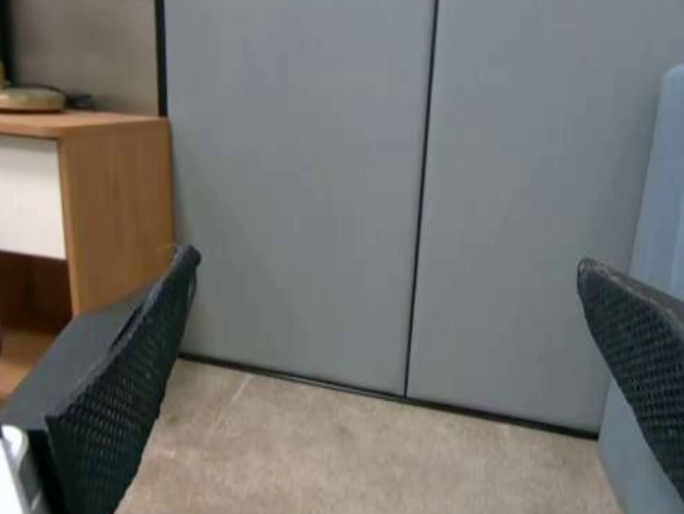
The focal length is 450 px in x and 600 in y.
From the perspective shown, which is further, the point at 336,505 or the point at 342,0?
the point at 342,0

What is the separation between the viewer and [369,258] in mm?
936

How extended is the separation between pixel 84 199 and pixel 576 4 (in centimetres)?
85.9

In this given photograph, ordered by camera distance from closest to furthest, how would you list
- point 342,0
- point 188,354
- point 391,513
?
1. point 391,513
2. point 342,0
3. point 188,354

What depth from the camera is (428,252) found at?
907mm

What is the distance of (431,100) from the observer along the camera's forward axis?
0.849m

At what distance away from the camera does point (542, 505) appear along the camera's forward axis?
740 mm

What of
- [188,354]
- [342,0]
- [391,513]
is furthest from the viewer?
[188,354]

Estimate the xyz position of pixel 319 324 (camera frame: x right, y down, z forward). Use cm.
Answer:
(-4.9, 11.2, 98.9)

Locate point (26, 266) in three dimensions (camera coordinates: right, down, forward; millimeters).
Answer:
(-756, 17, 1080)

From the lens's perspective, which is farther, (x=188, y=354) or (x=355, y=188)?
(x=188, y=354)

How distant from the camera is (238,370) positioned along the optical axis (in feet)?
3.448

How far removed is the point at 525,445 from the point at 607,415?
0.159 meters

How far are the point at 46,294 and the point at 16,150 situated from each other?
0.512 metres

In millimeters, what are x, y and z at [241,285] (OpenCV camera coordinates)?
(-225, 49, 1009)

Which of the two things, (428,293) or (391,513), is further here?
(428,293)

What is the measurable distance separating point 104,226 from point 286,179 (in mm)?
345

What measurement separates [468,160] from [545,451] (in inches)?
18.16

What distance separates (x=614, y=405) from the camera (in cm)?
80.9

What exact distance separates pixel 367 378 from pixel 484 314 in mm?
275

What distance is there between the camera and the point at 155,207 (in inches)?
36.79

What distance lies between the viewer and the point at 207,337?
1.057 meters

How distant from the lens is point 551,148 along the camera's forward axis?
81.7cm
